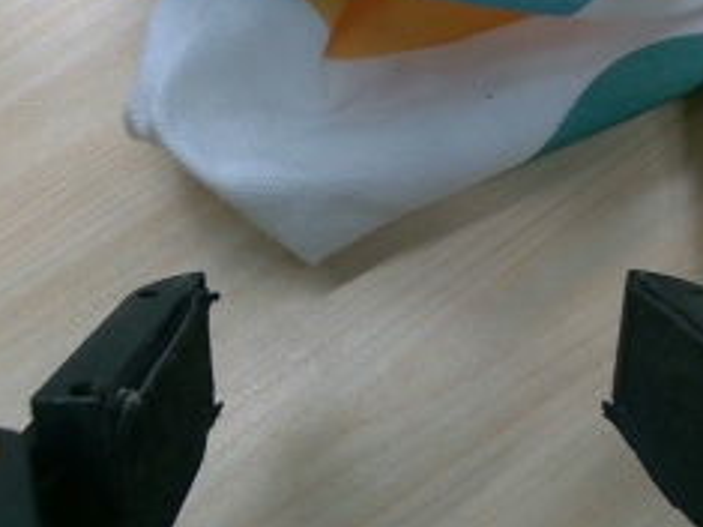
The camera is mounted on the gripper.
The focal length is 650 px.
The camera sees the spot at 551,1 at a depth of 112 mm.
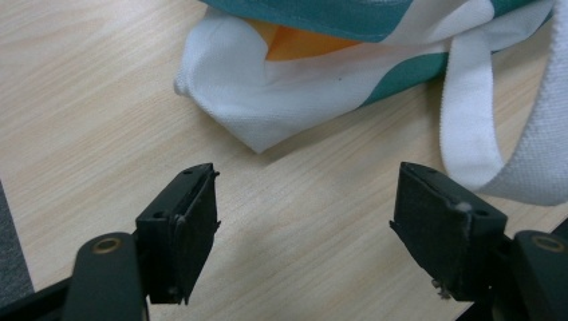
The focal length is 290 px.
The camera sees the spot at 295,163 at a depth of 140 mm.
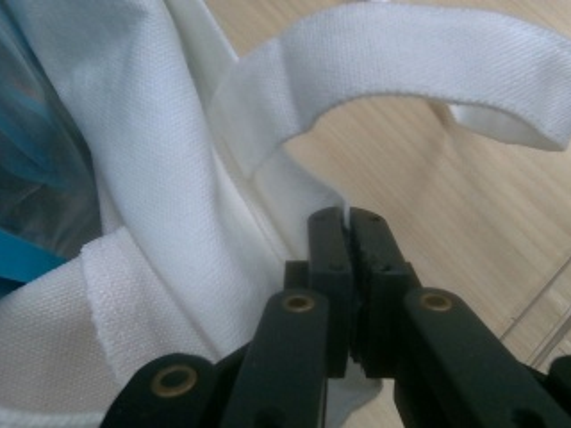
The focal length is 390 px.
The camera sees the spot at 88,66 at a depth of 152 mm.
